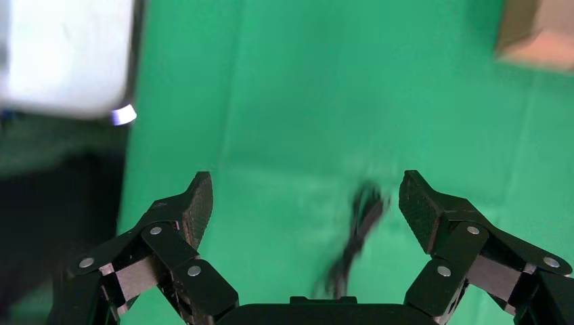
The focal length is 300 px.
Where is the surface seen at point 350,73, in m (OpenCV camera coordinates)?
(0.066, -0.100, 0.318)

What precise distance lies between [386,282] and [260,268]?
5.73 inches

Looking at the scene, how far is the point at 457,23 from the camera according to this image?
0.324 metres

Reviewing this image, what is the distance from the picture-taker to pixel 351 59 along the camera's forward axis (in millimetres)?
317

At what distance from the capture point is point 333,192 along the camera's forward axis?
325 mm

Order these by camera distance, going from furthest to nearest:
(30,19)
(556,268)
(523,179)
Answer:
(523,179) → (30,19) → (556,268)

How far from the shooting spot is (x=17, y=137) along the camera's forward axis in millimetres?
295

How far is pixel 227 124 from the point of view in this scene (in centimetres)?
31.1

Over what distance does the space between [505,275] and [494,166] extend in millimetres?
297

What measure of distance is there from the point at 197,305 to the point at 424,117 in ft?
1.052

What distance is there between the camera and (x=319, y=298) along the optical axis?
1.091 ft

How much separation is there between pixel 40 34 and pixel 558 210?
1.958ft

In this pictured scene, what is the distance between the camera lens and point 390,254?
1.098 feet

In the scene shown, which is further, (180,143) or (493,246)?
(180,143)

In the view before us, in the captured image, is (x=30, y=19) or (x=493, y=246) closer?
(x=493, y=246)

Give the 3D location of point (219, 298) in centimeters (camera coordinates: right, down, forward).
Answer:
(-1.7, 3.4, 7.4)

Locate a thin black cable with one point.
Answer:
(359, 229)

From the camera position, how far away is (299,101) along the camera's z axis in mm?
316
